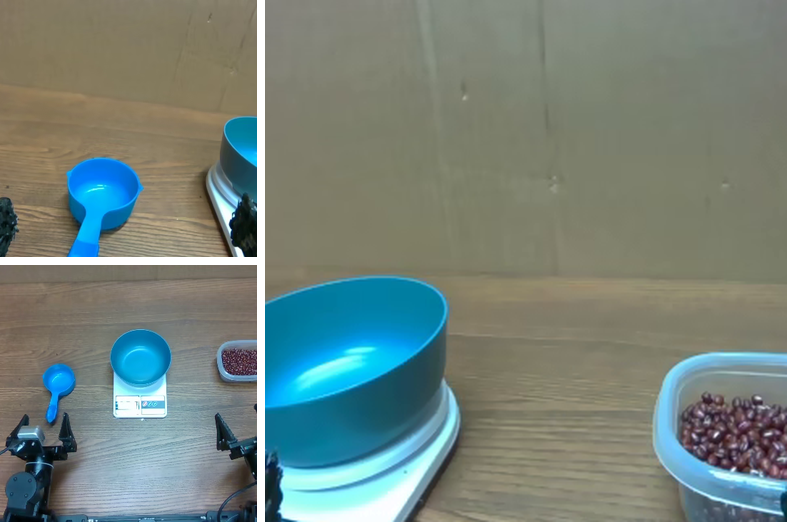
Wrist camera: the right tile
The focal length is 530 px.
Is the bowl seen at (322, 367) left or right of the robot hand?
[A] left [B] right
A
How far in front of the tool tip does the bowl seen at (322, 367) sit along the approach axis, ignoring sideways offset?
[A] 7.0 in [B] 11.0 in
B
